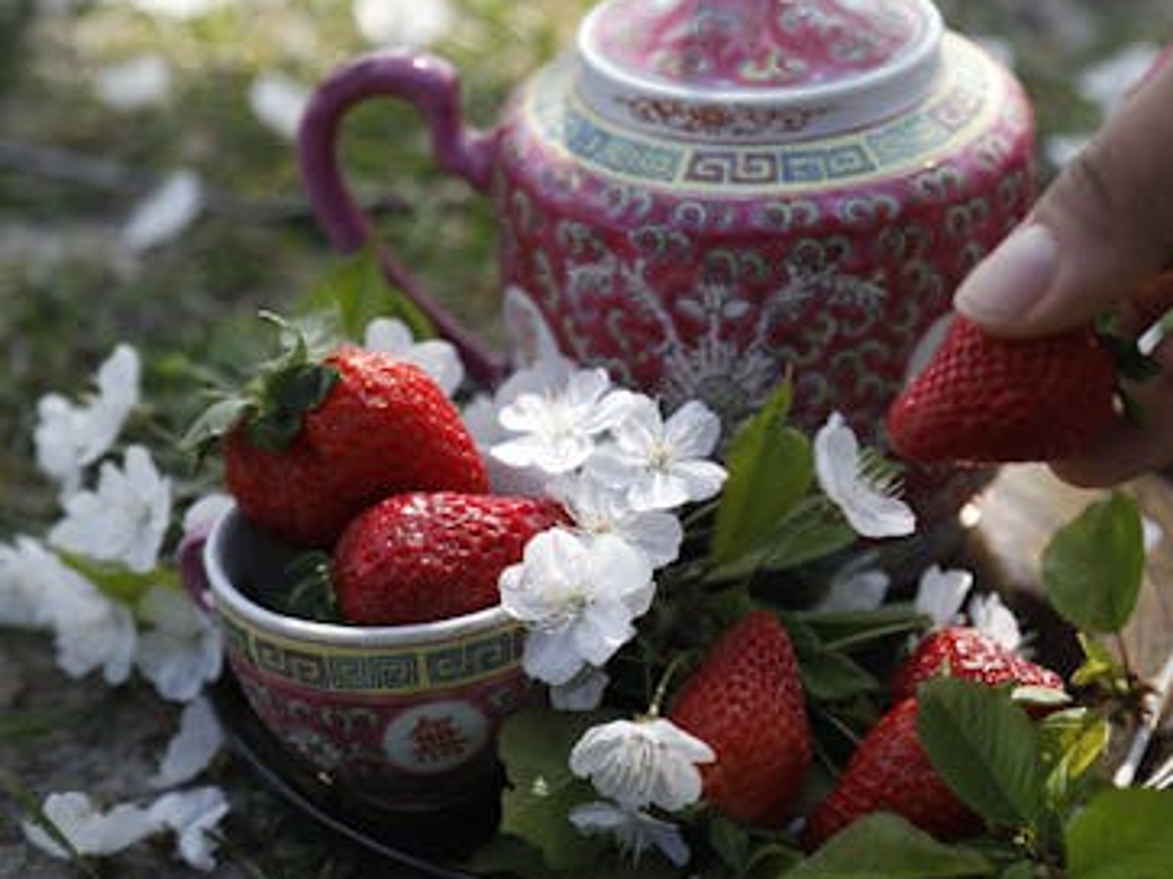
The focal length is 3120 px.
How far does the teapot handle extend at its longest?
=> 8.9cm
How far does the strawberry at (337, 441) extend at its longest?
=> 6.1cm
How far off is the metal tray at (1000, 541) from whoever took this picture?
=> 81.4cm
